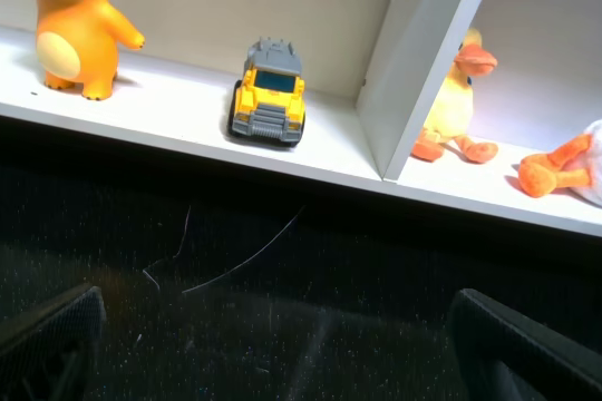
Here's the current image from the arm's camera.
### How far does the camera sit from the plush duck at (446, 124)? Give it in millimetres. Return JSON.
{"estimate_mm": 353}

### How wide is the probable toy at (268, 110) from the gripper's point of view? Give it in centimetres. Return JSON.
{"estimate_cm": 5.6}

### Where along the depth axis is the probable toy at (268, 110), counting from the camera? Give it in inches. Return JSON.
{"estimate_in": 11.3}

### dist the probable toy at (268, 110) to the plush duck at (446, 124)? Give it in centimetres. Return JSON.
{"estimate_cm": 19.0}

